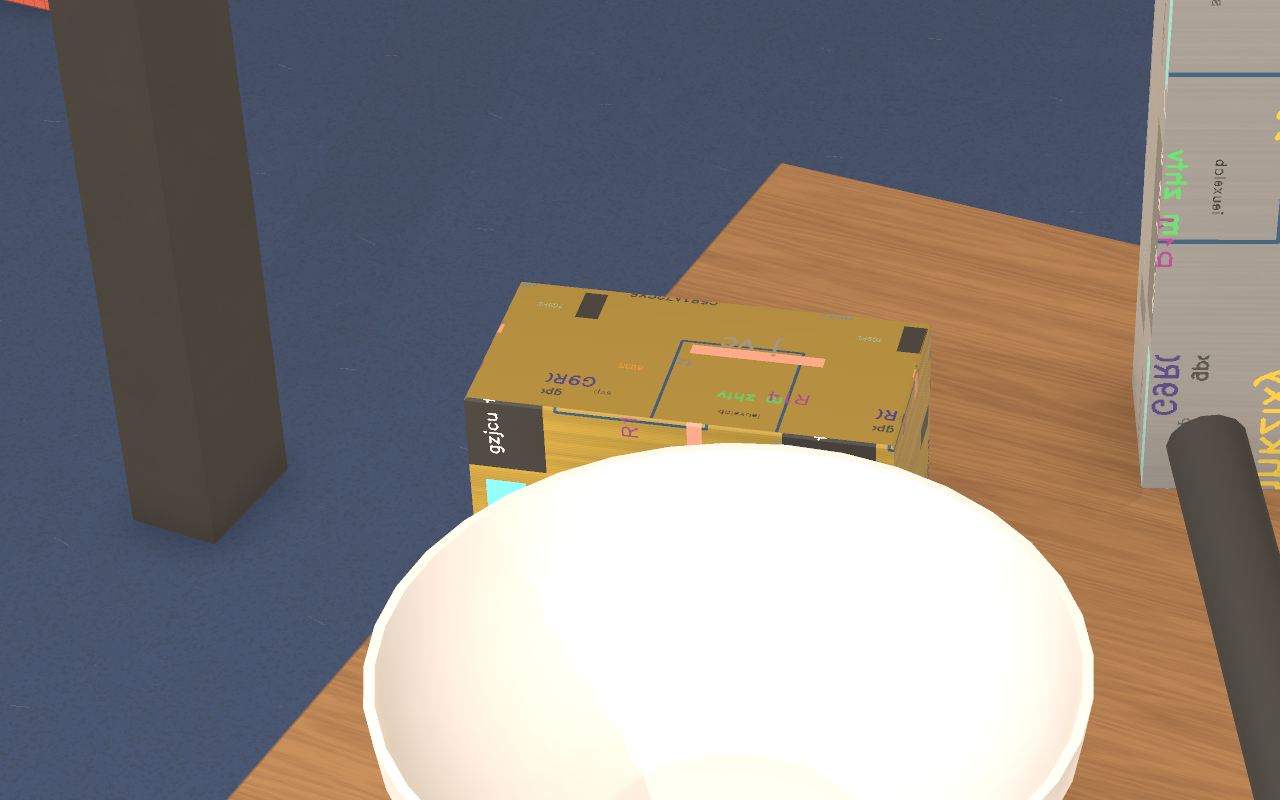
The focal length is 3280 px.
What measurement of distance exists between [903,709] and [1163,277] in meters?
0.162

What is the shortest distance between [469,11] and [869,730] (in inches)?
83.15

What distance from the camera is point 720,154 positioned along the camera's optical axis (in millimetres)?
2778

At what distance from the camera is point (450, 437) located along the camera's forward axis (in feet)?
8.089

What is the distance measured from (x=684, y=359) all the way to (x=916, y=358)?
7.0 cm

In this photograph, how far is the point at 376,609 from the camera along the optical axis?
2304 millimetres

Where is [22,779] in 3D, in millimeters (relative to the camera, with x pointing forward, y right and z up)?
(2174, -410, -252)

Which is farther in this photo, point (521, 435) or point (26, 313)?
point (26, 313)

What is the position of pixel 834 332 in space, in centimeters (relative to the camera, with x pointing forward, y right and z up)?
(100.1, 5.9, 2.1)

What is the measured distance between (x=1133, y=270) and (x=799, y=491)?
0.796 feet

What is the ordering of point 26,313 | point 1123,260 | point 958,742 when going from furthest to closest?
point 26,313, point 1123,260, point 958,742

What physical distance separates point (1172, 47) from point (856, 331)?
0.130m

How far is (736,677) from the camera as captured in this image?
96.2 cm

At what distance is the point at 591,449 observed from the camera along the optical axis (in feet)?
3.216

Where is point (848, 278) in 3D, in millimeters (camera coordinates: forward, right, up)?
(1154, 73, 43)

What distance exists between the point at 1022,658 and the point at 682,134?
1.916 metres

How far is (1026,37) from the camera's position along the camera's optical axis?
9.576ft

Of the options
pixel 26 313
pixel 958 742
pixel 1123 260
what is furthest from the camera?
pixel 26 313

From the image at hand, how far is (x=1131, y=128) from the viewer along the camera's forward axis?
2.787 meters

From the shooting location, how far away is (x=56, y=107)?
113.60 inches

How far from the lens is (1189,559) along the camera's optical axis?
1.019 meters
